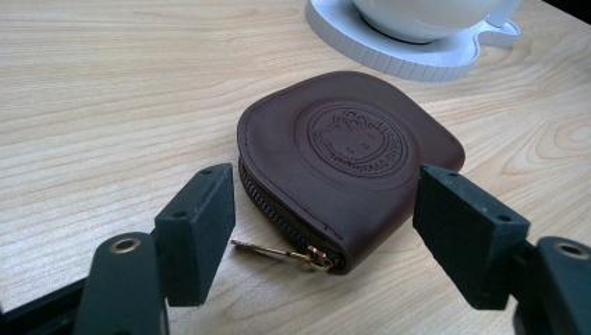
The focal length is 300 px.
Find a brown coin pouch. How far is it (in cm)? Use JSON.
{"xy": [339, 138], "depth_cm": 14.4}
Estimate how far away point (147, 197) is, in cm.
13.2
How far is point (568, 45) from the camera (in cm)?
39.4
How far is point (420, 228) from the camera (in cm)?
9.7
